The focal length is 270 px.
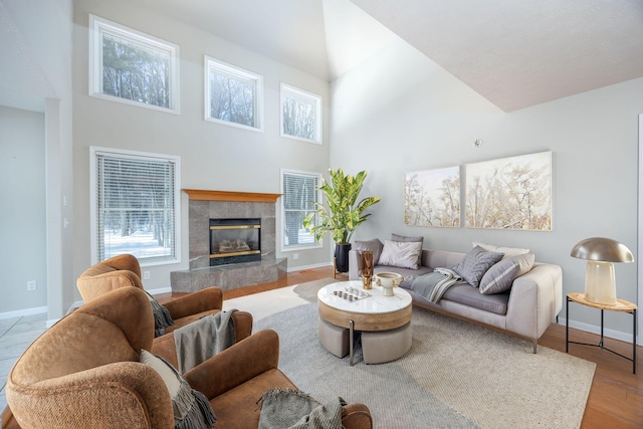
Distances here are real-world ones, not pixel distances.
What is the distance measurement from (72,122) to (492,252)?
5744 millimetres

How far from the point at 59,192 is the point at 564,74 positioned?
5312mm

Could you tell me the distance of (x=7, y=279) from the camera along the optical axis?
3.18 meters

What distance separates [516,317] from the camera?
2.52 meters

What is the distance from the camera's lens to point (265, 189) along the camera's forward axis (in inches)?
219

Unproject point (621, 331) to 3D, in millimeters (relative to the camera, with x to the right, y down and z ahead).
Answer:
(3093, 1202, 2768)

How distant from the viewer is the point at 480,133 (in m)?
3.87

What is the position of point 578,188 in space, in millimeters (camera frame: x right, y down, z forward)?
(2898, -295, 3029)

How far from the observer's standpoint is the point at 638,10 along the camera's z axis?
1.72 metres

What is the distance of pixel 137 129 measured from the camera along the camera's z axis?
4.18 metres

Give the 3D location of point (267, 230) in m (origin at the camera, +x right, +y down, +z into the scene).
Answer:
(-1.11, 0.33, 5.56)

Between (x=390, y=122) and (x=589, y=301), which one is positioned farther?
(x=390, y=122)

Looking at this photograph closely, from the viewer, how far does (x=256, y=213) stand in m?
5.41

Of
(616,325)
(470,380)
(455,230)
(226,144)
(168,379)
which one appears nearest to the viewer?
(168,379)

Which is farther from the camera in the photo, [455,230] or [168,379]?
[455,230]

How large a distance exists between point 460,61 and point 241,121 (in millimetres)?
4148

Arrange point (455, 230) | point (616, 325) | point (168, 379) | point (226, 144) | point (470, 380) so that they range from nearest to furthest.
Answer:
point (168, 379), point (470, 380), point (616, 325), point (455, 230), point (226, 144)

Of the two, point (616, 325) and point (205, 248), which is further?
point (205, 248)

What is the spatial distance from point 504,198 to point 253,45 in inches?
202

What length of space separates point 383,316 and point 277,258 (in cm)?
368

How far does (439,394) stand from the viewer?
6.34ft

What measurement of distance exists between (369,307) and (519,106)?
126 inches

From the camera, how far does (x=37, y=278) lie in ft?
11.0
